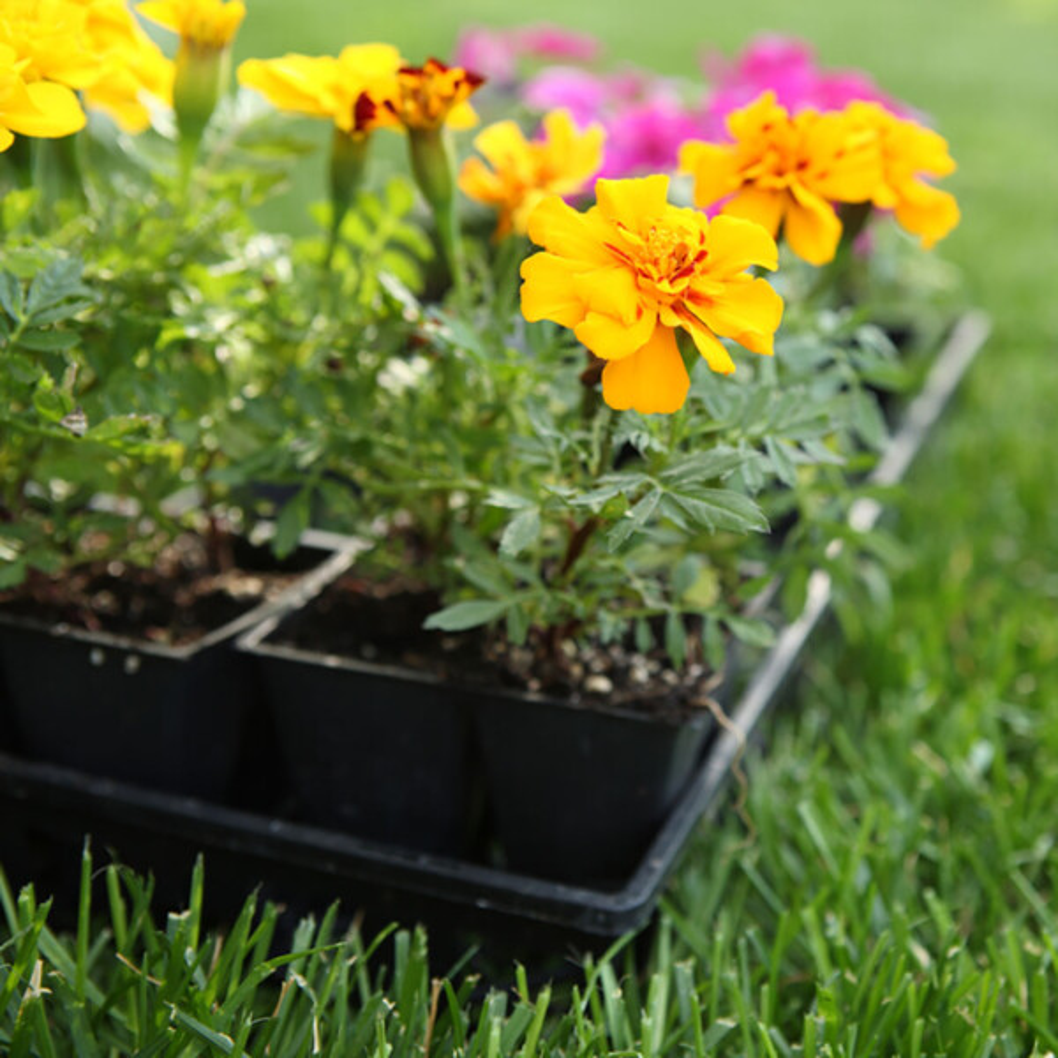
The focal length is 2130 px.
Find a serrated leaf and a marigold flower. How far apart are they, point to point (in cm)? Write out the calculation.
Serrated leaf: pixel (722, 510), depth: about 48.5 cm
Marigold flower: pixel (649, 286), depth: about 46.0 cm
Difference across the image: about 5.1 cm
Depth difference = 48.5 - 46.0 = 2.5 cm
Total distance = sqrt(difference across the image^2 + depth difference^2) = sqrt(5.1^2 + 2.5^2) = 5.7 cm
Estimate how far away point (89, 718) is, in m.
0.597
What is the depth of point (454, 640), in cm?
59.6
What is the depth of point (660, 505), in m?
0.500
